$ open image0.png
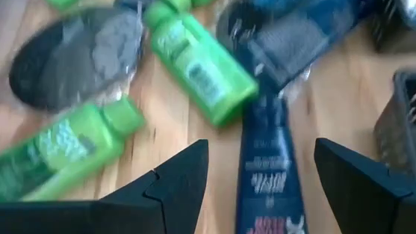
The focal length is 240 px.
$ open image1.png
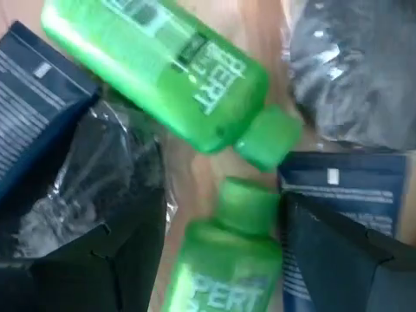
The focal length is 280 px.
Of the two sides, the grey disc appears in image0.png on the left.
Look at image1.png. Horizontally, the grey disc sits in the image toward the right.
